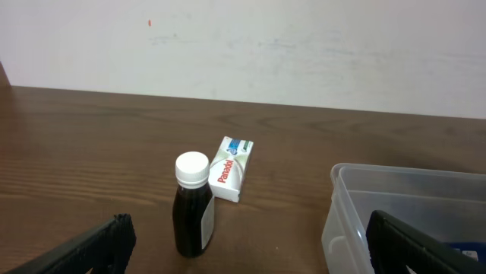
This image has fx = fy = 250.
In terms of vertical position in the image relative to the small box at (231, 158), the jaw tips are further down.
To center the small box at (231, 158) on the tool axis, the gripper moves 0.8 inches to the left and 4.6 inches down.
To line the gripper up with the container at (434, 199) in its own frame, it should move 8.2 inches to the right and 4.1 inches down.
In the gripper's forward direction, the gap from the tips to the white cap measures 4.6 inches.
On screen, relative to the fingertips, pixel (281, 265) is lower.
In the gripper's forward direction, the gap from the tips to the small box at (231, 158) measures 9.6 inches.
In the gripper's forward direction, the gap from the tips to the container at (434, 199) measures 5.5 inches.
